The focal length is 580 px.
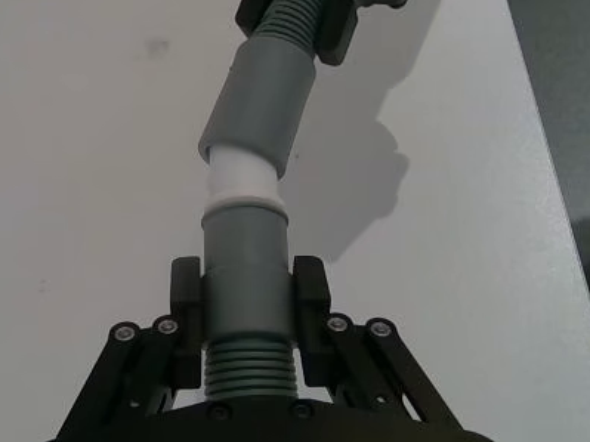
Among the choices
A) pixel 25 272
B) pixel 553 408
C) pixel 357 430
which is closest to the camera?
pixel 357 430

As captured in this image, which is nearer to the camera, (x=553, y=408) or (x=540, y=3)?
(x=553, y=408)

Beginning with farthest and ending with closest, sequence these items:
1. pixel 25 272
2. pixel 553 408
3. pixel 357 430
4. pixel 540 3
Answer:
pixel 540 3 > pixel 25 272 > pixel 553 408 > pixel 357 430

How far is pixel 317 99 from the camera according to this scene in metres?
0.315

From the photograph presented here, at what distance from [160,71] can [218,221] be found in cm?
22.4

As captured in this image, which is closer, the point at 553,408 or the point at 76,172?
the point at 553,408

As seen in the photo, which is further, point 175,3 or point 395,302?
point 175,3

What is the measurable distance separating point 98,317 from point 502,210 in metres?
0.197

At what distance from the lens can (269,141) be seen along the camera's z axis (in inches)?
6.48

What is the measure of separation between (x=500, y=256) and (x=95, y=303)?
193mm

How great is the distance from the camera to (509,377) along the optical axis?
23.6 cm

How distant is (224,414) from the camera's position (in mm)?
108

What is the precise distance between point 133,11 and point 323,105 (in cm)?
16.1

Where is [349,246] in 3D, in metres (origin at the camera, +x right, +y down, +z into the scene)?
(0.025, 0.011, 0.275)

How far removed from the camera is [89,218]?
1.031 feet

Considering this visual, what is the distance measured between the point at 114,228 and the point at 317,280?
18.5cm

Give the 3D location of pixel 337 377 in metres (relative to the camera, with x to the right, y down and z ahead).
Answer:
(0.010, 0.037, 0.143)

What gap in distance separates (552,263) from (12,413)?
0.840 feet

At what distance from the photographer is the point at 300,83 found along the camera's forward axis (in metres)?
0.179

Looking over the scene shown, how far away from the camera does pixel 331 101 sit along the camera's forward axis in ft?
1.023

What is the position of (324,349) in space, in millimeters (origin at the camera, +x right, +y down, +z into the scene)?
(7, 31, 143)

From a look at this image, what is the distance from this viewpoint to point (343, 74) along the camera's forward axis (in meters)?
0.318

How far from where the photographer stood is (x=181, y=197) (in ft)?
1.007
